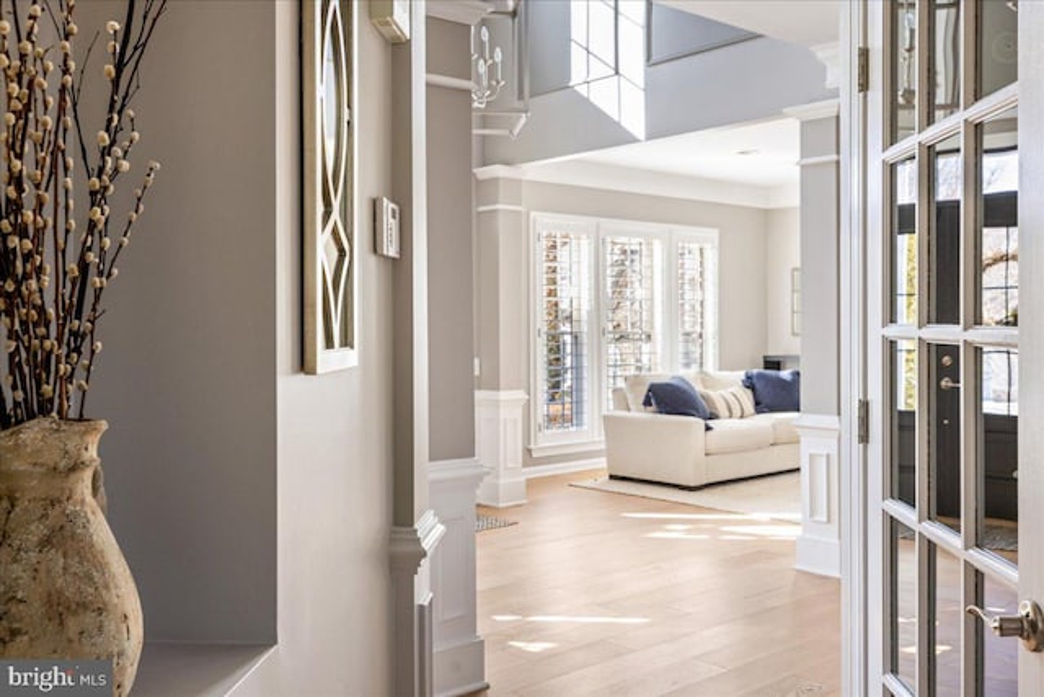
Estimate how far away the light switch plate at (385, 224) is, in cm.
183.1
